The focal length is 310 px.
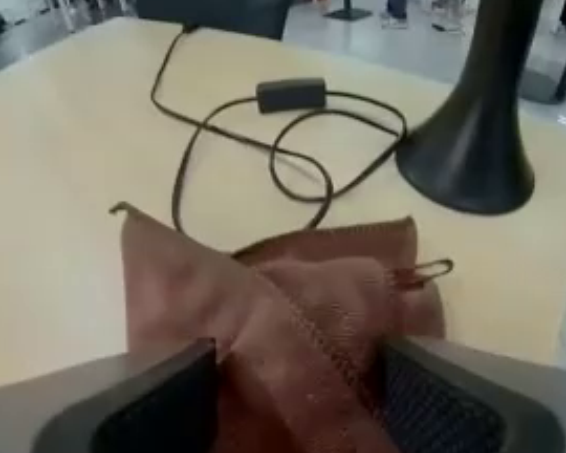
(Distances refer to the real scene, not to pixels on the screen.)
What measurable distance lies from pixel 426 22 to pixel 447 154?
3.439 m

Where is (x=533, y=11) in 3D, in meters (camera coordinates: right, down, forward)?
(0.118, -0.098, 0.102)

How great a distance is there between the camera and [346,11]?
2.895 meters

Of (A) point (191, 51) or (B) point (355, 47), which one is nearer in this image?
(A) point (191, 51)

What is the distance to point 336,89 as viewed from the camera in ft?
0.928

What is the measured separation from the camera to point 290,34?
2.634 meters

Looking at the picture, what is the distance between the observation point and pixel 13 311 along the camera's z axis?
16.4 cm

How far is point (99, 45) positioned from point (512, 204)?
729 millimetres

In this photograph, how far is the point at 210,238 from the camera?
183mm

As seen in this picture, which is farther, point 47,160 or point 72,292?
point 47,160

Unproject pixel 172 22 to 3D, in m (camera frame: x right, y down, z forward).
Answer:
(-0.240, -0.427, 0.569)

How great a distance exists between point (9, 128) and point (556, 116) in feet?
7.468

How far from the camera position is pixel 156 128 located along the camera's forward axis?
27.3 cm

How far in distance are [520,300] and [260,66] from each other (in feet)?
1.108

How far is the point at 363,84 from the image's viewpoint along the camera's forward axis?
28.3 centimetres

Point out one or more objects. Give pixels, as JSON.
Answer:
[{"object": "brown cloth", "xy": [300, 321]}]

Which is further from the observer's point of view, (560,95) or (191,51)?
(560,95)

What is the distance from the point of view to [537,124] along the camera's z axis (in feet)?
0.722
